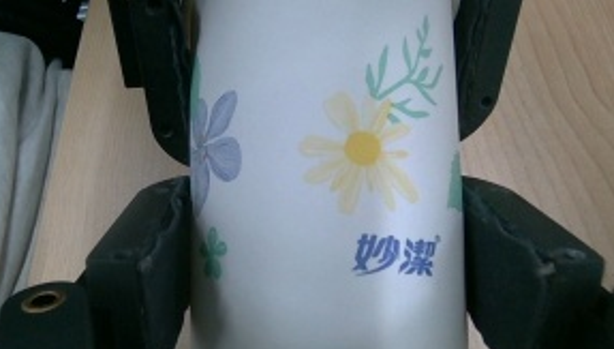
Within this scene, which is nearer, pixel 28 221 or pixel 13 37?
pixel 28 221

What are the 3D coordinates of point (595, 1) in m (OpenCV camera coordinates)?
(0.145, -0.087, 0.243)

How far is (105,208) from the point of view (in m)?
0.202

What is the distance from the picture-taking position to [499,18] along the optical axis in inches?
3.63

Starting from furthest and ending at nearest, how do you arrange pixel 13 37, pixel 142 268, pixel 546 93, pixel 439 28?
pixel 13 37 → pixel 546 93 → pixel 439 28 → pixel 142 268

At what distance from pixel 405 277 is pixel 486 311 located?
0.021m

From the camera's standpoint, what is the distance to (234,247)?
72mm

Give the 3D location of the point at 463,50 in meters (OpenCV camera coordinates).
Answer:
(0.031, -0.025, 0.096)

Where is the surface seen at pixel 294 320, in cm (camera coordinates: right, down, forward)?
(-0.2, 2.2, 6.8)

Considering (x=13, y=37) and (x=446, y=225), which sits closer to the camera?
(x=446, y=225)

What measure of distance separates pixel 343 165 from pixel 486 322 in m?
0.040

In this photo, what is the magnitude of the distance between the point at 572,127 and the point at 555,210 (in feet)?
0.140

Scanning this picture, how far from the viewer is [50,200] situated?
206 mm

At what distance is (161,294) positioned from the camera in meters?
0.069

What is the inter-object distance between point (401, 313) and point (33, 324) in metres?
0.051

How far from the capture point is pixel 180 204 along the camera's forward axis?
82 millimetres

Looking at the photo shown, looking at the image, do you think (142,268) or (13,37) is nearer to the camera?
(142,268)

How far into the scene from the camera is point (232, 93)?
76 millimetres

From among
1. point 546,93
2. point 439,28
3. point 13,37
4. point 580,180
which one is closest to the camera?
point 439,28

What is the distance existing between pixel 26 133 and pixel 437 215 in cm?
22.5

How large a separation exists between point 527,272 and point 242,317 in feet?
0.141

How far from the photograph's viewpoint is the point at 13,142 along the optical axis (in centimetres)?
21.3

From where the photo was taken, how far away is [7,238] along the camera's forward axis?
0.194m
